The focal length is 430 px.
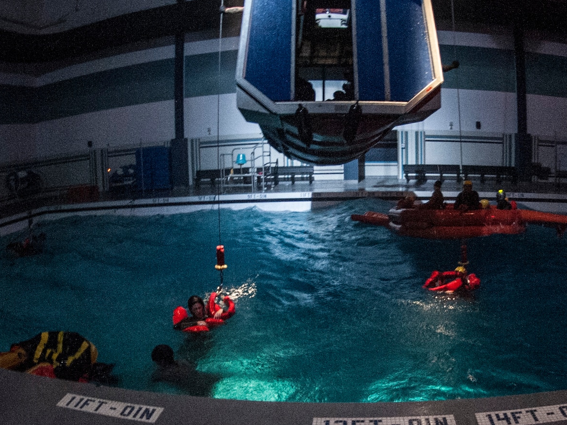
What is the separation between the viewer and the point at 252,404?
2.22m

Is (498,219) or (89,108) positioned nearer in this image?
(498,219)

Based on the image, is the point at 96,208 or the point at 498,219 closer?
the point at 498,219

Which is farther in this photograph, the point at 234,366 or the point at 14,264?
the point at 14,264

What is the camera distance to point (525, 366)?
143 inches

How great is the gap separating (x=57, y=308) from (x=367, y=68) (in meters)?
5.02

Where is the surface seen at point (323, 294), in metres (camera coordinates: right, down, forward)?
(0.57, 1.11, 5.92)

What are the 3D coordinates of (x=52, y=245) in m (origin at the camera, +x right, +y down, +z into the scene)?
(-4.25, 0.59, 8.99)

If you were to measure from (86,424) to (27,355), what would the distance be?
177 centimetres

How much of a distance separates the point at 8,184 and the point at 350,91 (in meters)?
10.0

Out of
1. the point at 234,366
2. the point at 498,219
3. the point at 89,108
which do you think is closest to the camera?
the point at 234,366

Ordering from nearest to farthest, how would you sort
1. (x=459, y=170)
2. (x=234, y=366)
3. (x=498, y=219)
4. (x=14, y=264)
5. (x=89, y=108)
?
(x=234, y=366) → (x=498, y=219) → (x=14, y=264) → (x=459, y=170) → (x=89, y=108)

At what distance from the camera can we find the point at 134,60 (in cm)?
1292

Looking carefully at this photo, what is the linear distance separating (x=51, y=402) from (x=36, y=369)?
1.16 metres

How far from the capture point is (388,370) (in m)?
3.86

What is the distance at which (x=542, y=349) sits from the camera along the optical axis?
3862 millimetres

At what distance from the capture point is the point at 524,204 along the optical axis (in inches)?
350

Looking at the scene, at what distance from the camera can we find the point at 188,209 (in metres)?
10.4

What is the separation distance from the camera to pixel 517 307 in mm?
4758

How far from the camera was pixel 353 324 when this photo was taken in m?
4.91

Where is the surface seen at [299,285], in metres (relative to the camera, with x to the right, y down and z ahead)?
(0.28, 1.05, 6.31)

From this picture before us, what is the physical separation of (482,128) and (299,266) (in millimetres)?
7168

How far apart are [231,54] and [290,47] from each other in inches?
321
